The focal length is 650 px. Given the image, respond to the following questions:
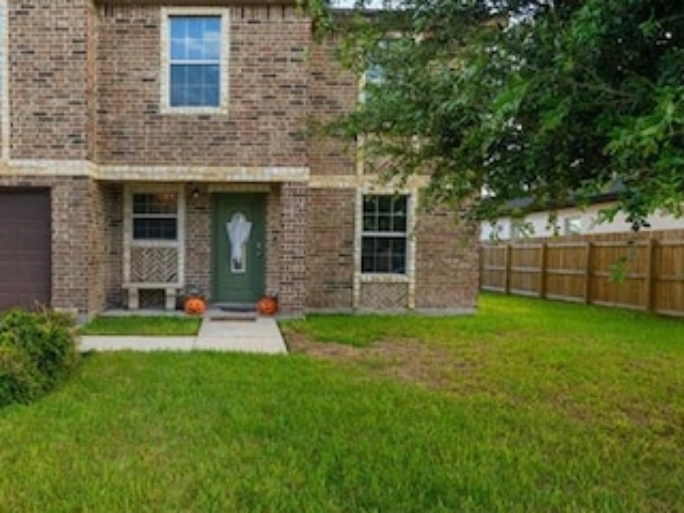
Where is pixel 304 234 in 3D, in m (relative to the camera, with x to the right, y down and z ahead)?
(-0.72, -0.39, 11.71)

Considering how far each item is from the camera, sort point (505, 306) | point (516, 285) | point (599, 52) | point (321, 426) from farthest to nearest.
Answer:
1. point (516, 285)
2. point (505, 306)
3. point (321, 426)
4. point (599, 52)

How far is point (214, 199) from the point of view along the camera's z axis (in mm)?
12252

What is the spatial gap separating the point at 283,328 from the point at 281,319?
0.85 m

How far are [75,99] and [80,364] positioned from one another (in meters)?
5.33

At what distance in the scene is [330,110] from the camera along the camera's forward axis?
12.7 m

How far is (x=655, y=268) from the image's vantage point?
14.9 m

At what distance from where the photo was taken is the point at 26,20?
10.1 metres

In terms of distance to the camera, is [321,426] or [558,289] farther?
[558,289]

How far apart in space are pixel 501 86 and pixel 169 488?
2832 millimetres

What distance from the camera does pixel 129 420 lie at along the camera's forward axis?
4963 millimetres

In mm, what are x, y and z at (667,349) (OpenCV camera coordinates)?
(4402, 1320, 10003)

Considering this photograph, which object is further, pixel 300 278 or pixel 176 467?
pixel 300 278

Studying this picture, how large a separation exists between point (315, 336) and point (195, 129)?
4346 millimetres

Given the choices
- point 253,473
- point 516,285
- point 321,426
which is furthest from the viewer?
point 516,285

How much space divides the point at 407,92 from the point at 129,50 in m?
7.99

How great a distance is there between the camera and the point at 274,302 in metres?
11.8

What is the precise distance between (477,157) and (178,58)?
8.25 m

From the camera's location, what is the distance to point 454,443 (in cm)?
488

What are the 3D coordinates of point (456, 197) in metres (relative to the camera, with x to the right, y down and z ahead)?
(0.82, -0.43, 5.20)

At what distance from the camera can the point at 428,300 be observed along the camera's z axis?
13318 mm

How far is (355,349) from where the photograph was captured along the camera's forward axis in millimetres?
8973

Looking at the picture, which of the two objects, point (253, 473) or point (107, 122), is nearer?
point (253, 473)
